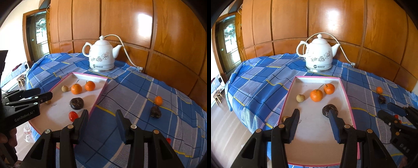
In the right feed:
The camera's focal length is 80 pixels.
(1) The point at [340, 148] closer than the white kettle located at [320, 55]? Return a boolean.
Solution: true
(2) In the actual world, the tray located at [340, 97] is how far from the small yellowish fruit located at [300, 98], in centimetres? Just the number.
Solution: 13.9
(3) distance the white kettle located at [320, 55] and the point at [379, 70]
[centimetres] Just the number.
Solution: 47.3
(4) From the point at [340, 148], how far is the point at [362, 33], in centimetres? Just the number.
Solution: 59.6
